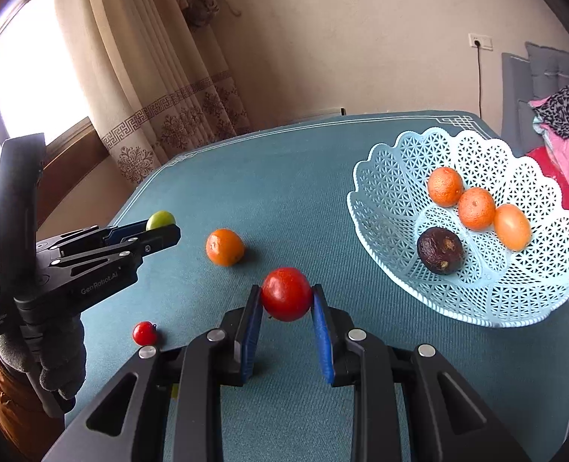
10 inches: is pixel [360, 282] farther than that from the camera? (Y/N) Answer: N.
How far does the camera sit from pixel [216, 169], in inches? Roughly is fine. Don't use digits. Answer: Sixteen inches.
I'd like the distance from the camera to pixel [223, 390]. Give it in inches. Roughly is fine. Don't use digits. Answer: Six inches.
Distance of pixel [451, 126] from the lens, in inches? Roughly is fine. Don't use digits. Answer: Twelve inches.
How far back from the lens is pixel [344, 178], in inches? Roughly is fine. Don't use digits. Answer: Eleven inches.
Can you tell me which is farther away, pixel [161, 179] or pixel [276, 334]? Answer: Pixel [161, 179].
Give an estimate of the distance between pixel [223, 390] and pixel [451, 126]. Give it in inches. Roughly is fine. Don't use digits. Answer: Nineteen inches.
